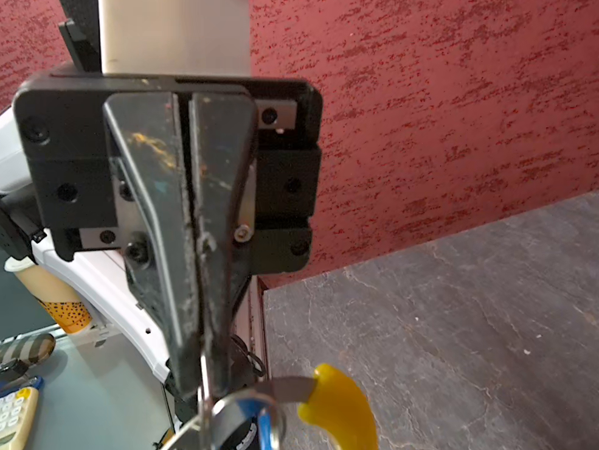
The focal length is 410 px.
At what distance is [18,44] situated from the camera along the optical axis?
0.546 metres

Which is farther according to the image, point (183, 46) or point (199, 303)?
point (183, 46)

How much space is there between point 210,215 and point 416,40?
60.6cm

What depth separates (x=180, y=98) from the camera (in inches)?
4.97

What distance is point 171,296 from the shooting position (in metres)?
0.084

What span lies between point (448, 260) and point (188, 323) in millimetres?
638

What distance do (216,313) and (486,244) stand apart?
669 millimetres

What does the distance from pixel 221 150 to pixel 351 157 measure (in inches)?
23.18

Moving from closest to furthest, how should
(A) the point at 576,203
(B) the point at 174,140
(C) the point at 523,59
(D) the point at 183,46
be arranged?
1. (B) the point at 174,140
2. (D) the point at 183,46
3. (C) the point at 523,59
4. (A) the point at 576,203

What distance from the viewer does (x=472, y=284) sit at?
61.0cm

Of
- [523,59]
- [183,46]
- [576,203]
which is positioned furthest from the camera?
[576,203]

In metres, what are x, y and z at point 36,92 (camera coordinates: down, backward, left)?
(-0.036, -0.116, 0.077)

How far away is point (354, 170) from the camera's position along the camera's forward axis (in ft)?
2.293

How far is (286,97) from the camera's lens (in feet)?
0.512

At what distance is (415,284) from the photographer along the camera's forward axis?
0.637 meters

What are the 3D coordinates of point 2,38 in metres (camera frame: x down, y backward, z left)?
(-0.234, -0.540, 0.400)

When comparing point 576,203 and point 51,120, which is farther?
point 576,203

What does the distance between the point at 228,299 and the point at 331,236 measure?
66.5 cm

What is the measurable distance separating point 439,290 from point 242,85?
0.535 meters

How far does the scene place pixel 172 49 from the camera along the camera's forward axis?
13.3 cm

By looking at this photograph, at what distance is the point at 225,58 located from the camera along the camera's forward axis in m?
0.141

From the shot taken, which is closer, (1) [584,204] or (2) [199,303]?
(2) [199,303]

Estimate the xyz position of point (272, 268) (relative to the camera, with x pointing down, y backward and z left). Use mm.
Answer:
(17, -166, 11)
